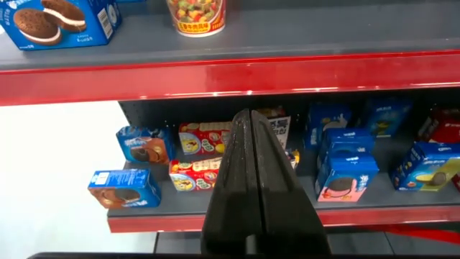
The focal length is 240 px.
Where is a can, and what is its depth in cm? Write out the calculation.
Location: (198, 14)
Edge pixels: (172, 18), (224, 18)
Size in the image = 224 - 172 = 52 px
Physical size ≈ 6.3 cm
Depth = focal length * physical size / size in the image = 240 * 6.3 / 52 = 29.1 cm
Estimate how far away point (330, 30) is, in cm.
28.6
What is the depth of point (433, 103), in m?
0.644
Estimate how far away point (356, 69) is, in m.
0.262
